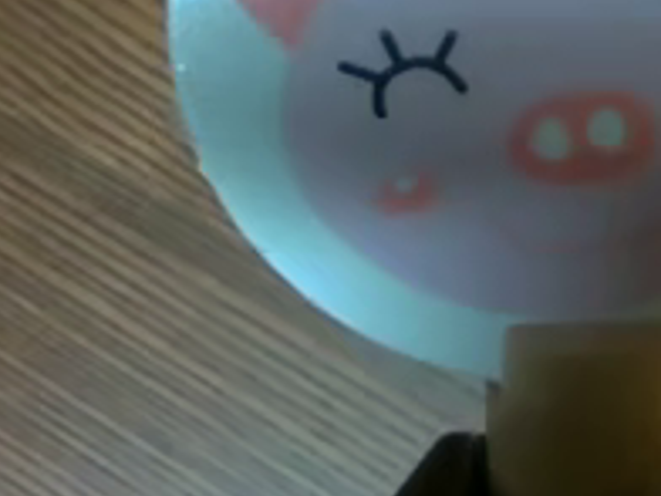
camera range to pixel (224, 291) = 28 cm
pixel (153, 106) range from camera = 28 cm
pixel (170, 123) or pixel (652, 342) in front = pixel (652, 342)
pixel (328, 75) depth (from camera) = 8 cm
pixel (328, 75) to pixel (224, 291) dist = 20 cm
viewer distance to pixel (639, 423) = 8 cm
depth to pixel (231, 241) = 28 cm
